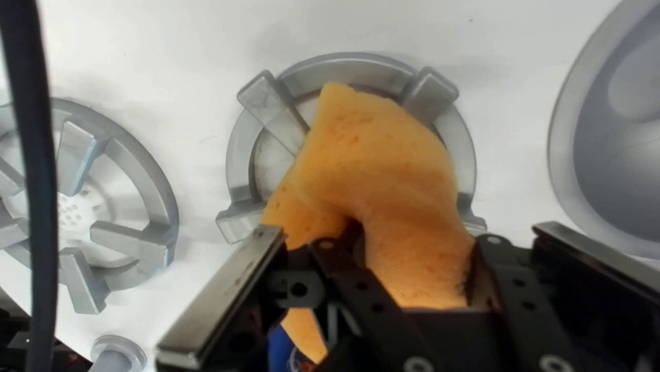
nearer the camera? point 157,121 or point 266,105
Point 266,105
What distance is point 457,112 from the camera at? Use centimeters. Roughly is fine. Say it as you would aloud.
Eighteen centimetres
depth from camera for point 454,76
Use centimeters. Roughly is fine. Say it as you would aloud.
Eighteen centimetres
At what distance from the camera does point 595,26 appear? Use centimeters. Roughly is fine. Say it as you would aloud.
Sixteen centimetres
